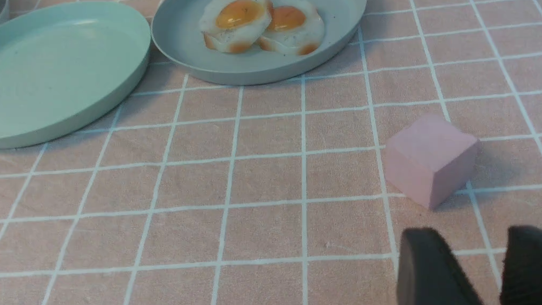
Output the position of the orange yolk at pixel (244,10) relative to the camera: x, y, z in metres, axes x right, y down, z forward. (-0.029, -0.119, 0.423)
